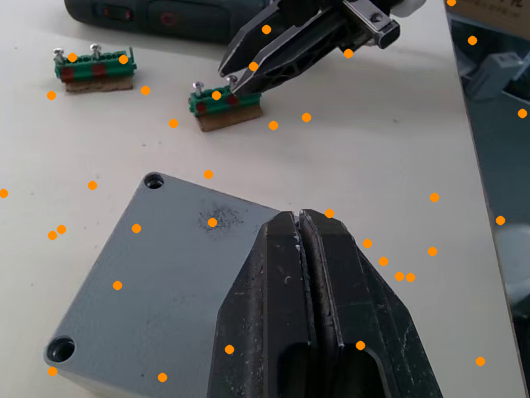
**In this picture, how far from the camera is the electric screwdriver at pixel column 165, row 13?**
Around 263 mm

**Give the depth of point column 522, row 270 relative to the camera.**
Around 357 mm

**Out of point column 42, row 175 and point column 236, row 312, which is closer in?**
Point column 236, row 312

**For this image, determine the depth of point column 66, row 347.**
Around 121 mm

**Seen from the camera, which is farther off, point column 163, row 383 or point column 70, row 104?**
Point column 70, row 104

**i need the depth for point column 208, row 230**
Around 146 mm

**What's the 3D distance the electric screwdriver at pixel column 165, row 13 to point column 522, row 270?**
Around 369 mm

